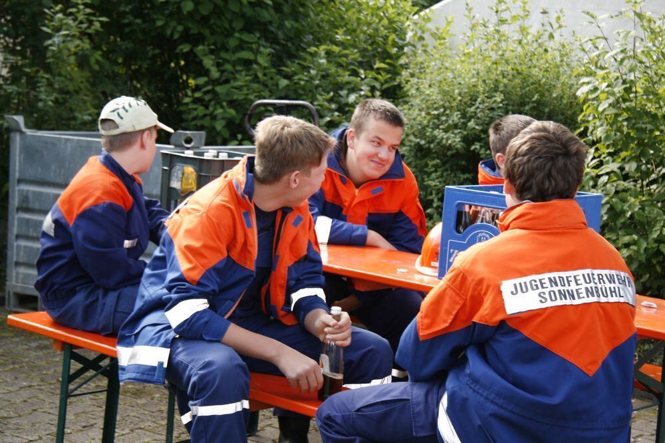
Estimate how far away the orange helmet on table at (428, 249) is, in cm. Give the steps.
Endpoints: (439, 222), (435, 277)
True size ≈ 24.7 cm
Apparent size = √((439 - 435)² + (277 - 222)²) = 55 px
Focal length ≈ 890 px
Distance = focal length × true size / apparent size = 890 × 24.7 / 55 = 399.7 cm
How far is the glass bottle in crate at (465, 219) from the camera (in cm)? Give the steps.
Endpoints: (464, 204), (461, 234)
True size ≈ 12.2 cm
Apparent size = √((464 - 461)² + (234 - 204)²) = 30 px
Distance = focal length × true size / apparent size = 890 × 12.2 / 30 = 361.9 cm
